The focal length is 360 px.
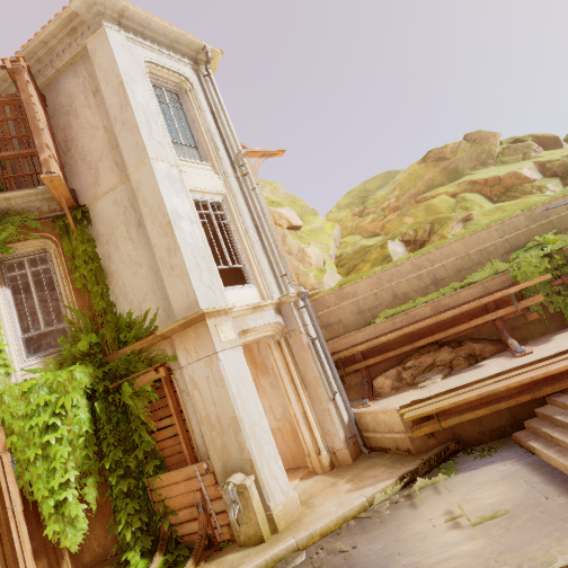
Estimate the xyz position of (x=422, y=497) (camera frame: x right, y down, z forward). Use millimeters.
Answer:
(2489, 3840, 6308)

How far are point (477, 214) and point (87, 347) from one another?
1536cm

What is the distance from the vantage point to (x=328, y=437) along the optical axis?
9.13 metres

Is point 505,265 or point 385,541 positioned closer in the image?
point 385,541

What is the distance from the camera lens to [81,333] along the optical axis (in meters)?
8.95

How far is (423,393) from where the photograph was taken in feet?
27.4

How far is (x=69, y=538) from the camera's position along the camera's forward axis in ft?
24.7

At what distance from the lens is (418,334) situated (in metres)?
10.5

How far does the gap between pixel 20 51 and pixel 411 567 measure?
45.8 ft

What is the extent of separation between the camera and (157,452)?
8283 mm

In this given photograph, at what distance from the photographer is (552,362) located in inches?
266

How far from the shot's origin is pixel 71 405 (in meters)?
8.63

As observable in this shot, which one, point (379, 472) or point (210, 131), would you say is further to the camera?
point (210, 131)

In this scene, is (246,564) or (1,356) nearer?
(246,564)

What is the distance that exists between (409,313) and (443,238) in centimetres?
591

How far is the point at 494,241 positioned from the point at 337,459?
319 inches

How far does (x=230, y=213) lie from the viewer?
1030 centimetres

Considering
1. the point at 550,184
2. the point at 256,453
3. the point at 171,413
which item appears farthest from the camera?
the point at 550,184

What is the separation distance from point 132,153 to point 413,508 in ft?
31.2

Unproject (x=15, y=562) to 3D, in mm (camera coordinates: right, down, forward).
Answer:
(-5303, 5531, 7411)

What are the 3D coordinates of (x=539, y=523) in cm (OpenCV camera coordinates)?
(333, 312, 449)

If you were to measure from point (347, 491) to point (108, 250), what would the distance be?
25.7 feet

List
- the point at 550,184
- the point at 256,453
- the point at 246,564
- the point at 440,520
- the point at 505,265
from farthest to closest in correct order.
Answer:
the point at 550,184 → the point at 505,265 → the point at 256,453 → the point at 246,564 → the point at 440,520
